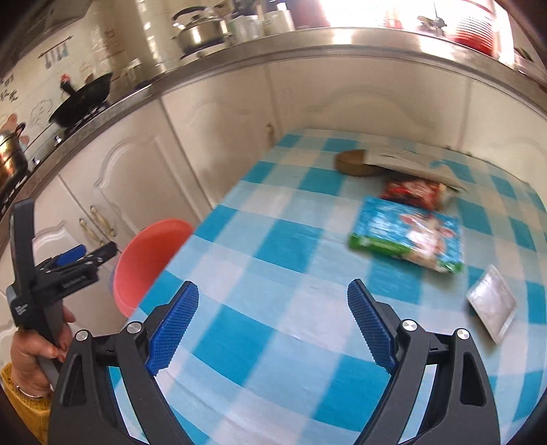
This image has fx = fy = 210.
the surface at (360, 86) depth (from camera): 30.1 cm
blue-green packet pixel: (407, 238)
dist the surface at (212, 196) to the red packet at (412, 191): 77.0 cm
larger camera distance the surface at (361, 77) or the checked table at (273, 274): the surface at (361, 77)
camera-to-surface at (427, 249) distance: 15.7 cm
